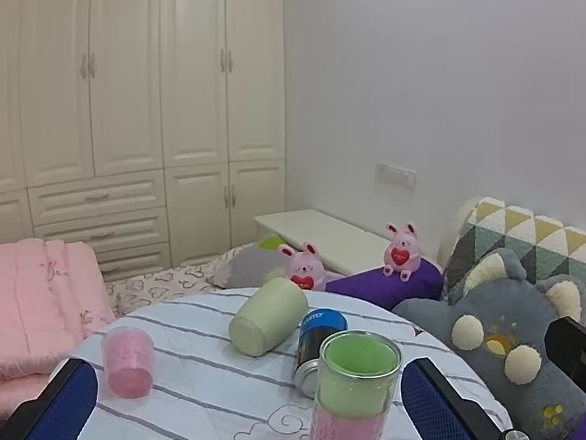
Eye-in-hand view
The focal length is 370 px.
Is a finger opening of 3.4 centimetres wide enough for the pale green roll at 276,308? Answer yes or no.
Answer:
No
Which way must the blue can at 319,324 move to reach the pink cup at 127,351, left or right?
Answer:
left
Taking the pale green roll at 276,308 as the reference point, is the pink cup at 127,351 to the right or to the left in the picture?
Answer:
left
